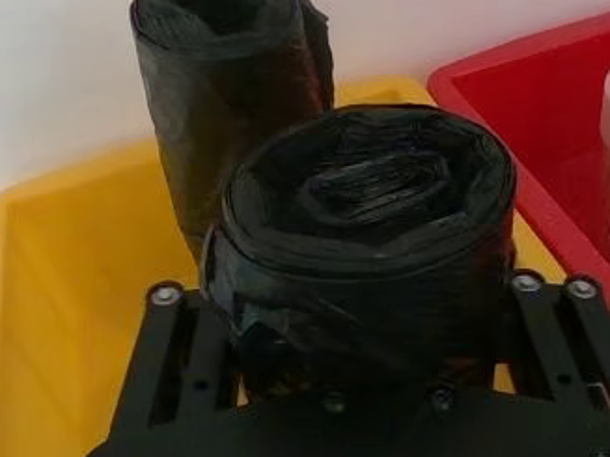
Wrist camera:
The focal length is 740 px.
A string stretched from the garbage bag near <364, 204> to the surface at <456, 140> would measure 2.3 centimeters.
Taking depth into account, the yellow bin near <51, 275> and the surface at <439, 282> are 23.8 centimeters apart.
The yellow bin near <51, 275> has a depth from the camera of 31.9 centimeters.
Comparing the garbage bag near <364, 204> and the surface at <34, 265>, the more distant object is the surface at <34, 265>.
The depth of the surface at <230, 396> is 13.9 centimeters.
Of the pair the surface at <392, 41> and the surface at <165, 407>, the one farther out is the surface at <392, 41>.
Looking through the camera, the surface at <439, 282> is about 12.0 centimeters away.
